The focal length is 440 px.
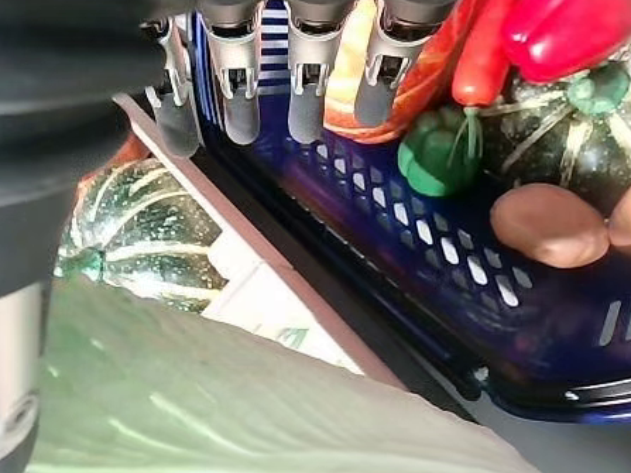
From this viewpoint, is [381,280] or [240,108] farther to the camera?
[381,280]

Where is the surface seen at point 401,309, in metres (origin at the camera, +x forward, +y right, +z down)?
(0.374, 0.070, 0.060)

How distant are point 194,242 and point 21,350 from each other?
316 mm

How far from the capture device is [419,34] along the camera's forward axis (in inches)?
5.26

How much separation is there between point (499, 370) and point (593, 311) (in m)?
0.10

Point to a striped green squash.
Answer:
[607, 137]

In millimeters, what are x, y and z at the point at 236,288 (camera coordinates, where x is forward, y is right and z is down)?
(334, -60, 39)

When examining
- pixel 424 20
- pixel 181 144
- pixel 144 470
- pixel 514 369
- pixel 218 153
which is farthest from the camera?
pixel 218 153

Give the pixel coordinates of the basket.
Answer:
(579, 350)

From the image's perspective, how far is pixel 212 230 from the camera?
37.4 centimetres

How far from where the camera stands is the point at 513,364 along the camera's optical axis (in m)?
0.35

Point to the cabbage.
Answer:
[199, 462]

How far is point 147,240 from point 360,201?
21.6 cm

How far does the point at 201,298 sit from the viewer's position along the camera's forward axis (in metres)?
0.36

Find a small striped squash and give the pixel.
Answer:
[143, 237]

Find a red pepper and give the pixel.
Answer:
(579, 10)

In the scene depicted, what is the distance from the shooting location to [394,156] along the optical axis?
478 millimetres

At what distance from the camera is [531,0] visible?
365 millimetres

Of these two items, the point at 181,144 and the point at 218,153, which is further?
the point at 218,153

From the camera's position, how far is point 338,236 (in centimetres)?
40.2

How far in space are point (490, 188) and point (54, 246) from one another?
17.73 inches

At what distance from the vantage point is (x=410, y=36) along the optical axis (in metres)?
0.14
